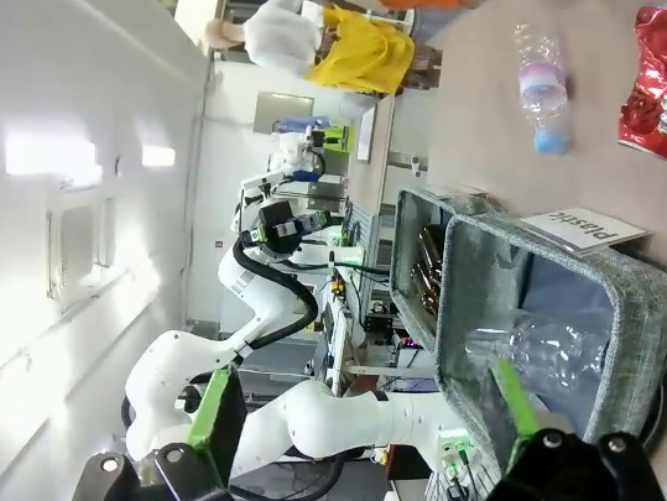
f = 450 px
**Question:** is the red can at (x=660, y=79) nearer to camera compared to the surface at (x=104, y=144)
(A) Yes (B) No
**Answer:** A

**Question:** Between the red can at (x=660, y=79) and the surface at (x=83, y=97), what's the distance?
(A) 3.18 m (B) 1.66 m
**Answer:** A

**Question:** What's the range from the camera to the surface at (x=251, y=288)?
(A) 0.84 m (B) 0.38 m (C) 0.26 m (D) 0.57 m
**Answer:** A

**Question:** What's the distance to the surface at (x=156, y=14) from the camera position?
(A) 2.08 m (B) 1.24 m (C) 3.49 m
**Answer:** C

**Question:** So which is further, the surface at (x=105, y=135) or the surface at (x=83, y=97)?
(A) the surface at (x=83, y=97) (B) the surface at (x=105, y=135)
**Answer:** B

